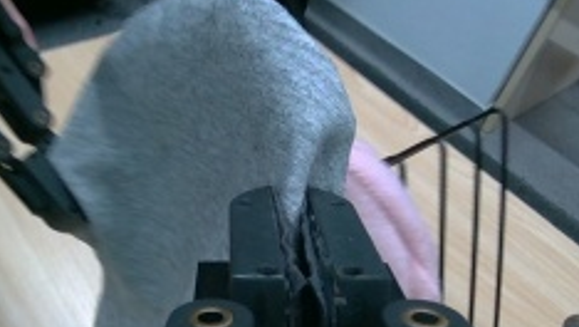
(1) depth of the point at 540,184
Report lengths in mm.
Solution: about 1508 millimeters
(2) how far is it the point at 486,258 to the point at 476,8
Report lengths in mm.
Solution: about 1191 millimeters
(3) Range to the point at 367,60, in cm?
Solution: about 179.5 centimeters
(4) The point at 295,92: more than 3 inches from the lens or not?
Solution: yes
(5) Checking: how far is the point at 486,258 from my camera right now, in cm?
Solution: about 48.4 centimeters
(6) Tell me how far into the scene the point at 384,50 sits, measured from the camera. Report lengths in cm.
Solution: about 177.6 centimeters
